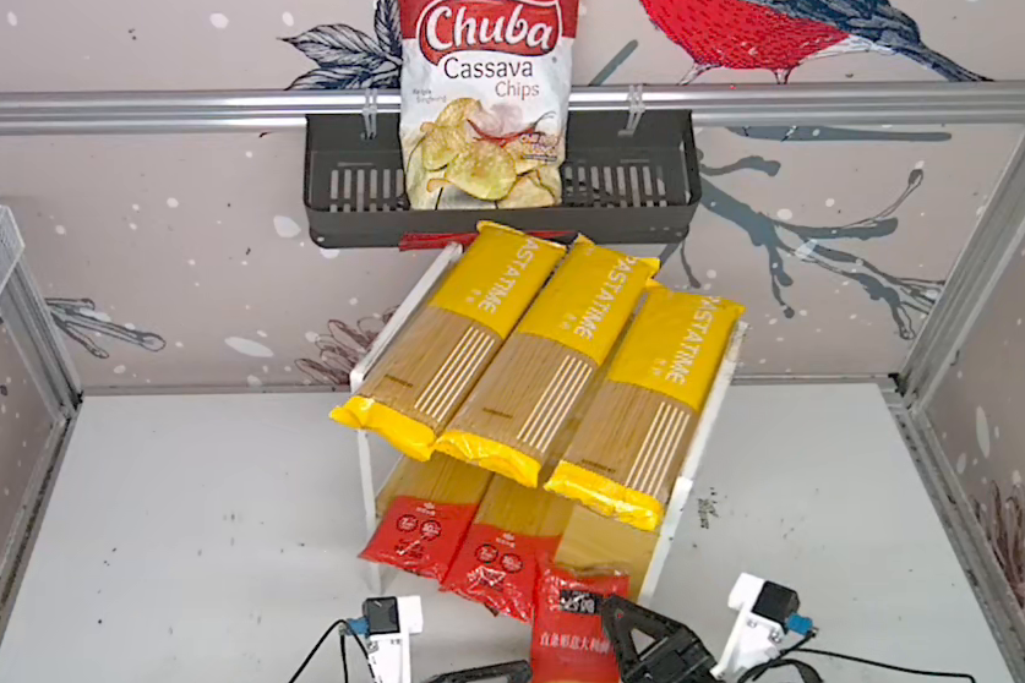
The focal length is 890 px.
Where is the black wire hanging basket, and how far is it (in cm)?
(631, 173), 96.6 cm
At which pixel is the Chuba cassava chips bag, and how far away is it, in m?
(485, 39), 0.853 m
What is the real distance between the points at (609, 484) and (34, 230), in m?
0.794
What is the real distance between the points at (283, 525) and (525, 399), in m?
0.474
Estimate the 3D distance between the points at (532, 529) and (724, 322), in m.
0.260
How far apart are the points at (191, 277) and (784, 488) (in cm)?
80.1
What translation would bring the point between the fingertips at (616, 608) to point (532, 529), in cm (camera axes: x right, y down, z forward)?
-6.2, -6.0, 10.3
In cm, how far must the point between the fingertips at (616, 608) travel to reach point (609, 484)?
14.0
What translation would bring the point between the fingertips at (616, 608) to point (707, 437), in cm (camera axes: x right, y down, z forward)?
6.1, -14.5, -5.7
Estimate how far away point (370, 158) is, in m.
0.951
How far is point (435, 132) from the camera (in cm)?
89.8
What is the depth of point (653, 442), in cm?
70.1
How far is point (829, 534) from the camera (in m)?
1.085
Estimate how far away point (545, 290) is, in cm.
83.1
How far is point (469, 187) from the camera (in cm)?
88.6
